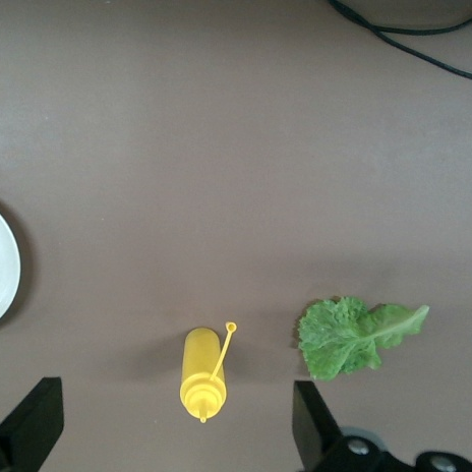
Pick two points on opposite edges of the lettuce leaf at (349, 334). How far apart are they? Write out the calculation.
Physical size ≈ 16.6 cm
Edge pixels: (299, 346), (425, 316)
Size in the image = √((425 − 299)² + (346 − 316)²) = 130 px
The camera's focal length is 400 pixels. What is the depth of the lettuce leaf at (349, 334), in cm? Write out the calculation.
Distance from the camera = focal length × physical size / size in the image = 400 × 16.6 / 130 = 51.1 cm
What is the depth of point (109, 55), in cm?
48.4
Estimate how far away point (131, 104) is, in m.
0.493
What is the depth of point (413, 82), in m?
0.503
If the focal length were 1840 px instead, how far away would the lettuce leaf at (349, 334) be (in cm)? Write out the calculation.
Distance from the camera = focal length × physical size / size in the image = 1840 × 16.6 / 130 = 235.0 cm
